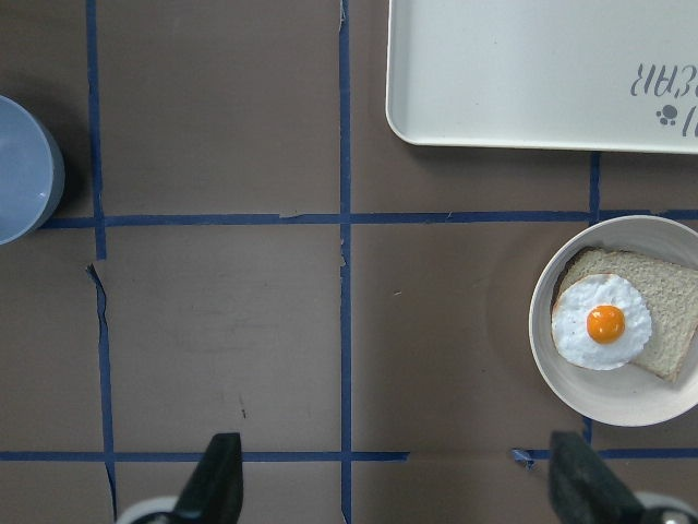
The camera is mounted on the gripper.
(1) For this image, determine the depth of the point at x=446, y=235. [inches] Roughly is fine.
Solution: 20
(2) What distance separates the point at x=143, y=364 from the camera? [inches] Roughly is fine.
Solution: 20
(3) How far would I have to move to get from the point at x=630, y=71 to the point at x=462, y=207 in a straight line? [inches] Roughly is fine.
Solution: 8
